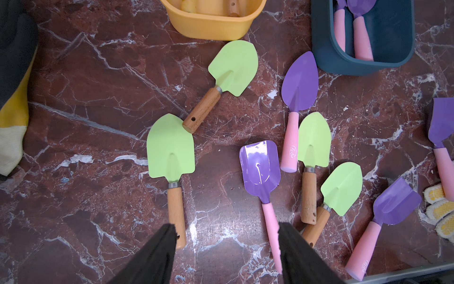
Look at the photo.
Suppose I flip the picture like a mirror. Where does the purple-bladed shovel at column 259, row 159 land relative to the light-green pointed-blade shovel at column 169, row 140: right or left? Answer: left
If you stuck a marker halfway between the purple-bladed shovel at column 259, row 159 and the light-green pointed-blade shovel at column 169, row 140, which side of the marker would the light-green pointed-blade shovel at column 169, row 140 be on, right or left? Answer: left
